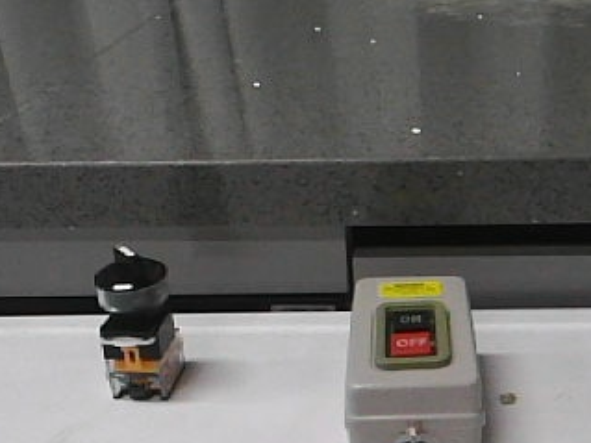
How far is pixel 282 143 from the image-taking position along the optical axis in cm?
52.7

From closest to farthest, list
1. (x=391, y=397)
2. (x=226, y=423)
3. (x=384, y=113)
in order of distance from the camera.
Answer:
(x=391, y=397)
(x=226, y=423)
(x=384, y=113)

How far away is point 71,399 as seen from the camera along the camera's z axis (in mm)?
470

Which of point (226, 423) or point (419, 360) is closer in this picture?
point (419, 360)

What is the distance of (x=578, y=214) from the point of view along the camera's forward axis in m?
0.484

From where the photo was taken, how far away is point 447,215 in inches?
19.45

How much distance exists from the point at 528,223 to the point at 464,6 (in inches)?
17.59

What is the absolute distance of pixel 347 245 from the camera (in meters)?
0.525

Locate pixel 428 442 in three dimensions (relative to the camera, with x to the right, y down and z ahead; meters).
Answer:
(0.056, 0.093, 0.376)

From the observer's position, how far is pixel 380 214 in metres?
0.500

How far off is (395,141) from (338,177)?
0.154 feet

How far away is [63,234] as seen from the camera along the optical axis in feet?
1.765

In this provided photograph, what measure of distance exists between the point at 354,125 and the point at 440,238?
89 millimetres

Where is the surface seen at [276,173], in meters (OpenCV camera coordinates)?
(-0.010, -0.026, 0.498)

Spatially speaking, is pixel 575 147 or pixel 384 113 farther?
pixel 384 113

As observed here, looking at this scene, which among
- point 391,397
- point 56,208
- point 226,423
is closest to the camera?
point 391,397

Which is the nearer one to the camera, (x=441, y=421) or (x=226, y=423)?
(x=441, y=421)

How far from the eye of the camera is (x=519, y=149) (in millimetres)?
491

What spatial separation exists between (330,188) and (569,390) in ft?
0.540

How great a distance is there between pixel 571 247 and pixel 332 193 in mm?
140

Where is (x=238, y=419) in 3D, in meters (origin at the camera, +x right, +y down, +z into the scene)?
(-0.028, 0.096, 0.442)

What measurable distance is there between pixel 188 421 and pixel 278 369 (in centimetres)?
6.0

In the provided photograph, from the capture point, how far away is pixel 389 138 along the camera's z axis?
52.3 centimetres
